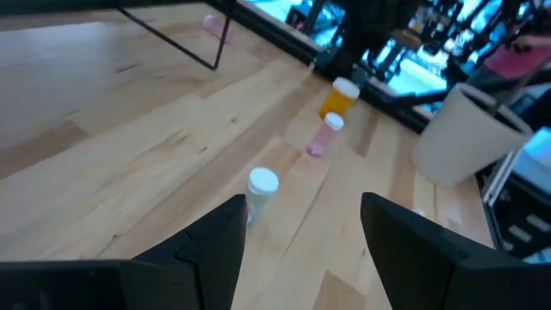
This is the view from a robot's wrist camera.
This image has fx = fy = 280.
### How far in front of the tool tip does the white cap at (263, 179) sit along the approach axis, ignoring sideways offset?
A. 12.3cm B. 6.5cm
A

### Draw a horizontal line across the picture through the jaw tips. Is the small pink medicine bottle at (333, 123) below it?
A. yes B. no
B

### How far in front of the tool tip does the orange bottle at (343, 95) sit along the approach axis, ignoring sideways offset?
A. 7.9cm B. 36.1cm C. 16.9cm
B

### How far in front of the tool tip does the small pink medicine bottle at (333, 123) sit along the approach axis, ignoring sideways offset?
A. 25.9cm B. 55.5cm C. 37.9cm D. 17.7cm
A

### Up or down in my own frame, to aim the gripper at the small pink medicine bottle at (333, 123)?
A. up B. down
B

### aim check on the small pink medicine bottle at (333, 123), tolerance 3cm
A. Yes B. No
B

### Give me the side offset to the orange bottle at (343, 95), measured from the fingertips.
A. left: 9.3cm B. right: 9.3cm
B

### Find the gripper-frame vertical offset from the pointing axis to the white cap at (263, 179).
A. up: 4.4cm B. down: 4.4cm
B

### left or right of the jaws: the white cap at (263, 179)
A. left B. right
A

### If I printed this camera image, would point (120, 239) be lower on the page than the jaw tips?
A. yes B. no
A

